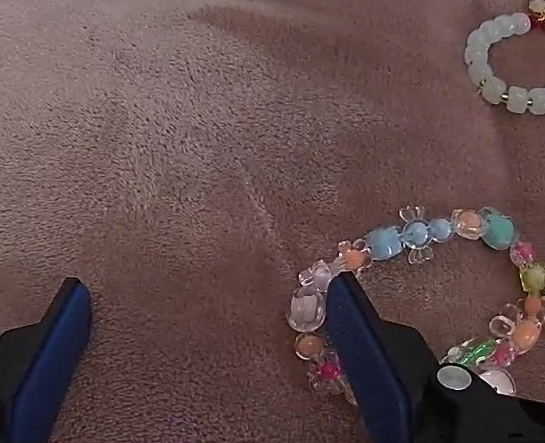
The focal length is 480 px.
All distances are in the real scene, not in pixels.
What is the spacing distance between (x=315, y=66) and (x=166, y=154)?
0.214 ft

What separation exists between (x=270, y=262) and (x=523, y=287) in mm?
81

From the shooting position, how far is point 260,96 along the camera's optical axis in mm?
159

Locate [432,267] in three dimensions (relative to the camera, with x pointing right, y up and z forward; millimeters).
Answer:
(47, -14, 136)

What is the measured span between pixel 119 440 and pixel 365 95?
13.4 centimetres

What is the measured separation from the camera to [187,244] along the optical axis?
5.17 inches

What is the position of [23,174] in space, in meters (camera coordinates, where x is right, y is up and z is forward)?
(-0.077, 0.013, 0.134)

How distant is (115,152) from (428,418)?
116 millimetres

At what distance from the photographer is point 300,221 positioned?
0.139 metres

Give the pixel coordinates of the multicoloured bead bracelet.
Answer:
[424, 241]

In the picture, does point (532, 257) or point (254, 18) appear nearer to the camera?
point (532, 257)

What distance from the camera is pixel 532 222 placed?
147mm

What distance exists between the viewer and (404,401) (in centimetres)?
7.8

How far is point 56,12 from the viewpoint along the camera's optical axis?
6.83 inches

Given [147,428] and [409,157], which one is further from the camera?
[409,157]

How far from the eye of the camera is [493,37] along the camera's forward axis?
0.187 metres

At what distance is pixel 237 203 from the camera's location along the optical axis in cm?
13.9

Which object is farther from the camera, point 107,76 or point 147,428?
point 107,76
